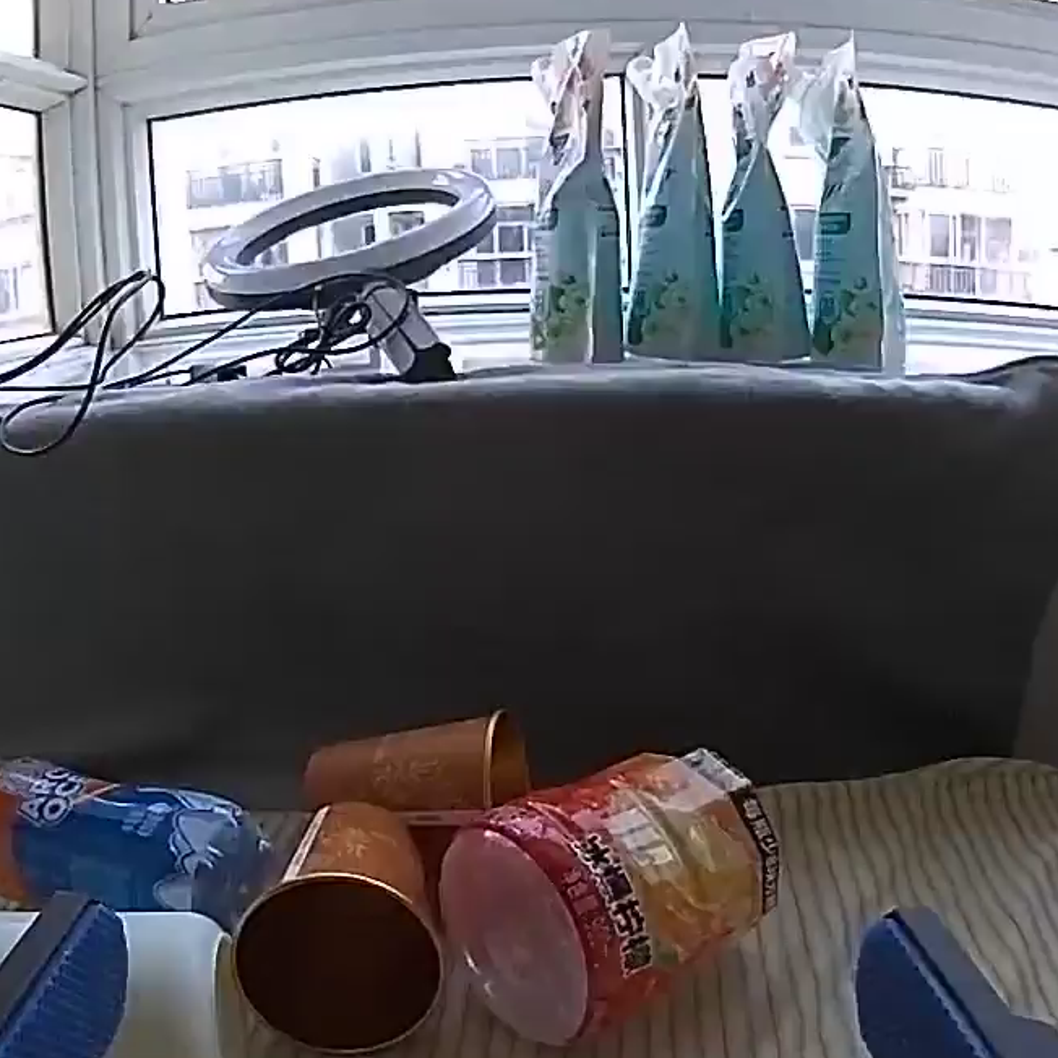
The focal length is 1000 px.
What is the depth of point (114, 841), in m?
0.357
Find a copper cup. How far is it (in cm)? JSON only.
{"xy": [336, 950], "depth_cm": 33.6}
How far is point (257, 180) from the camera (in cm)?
119.1
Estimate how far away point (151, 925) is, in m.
0.291
